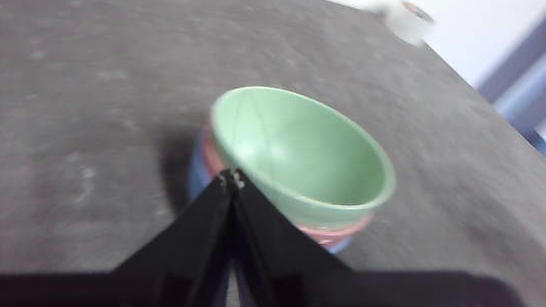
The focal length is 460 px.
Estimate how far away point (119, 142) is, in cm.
43.3
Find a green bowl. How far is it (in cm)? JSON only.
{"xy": [311, 161], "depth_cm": 43.8}
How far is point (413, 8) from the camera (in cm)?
116.1
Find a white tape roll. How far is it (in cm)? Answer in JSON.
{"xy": [408, 21], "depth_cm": 112.1}
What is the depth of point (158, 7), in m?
0.672
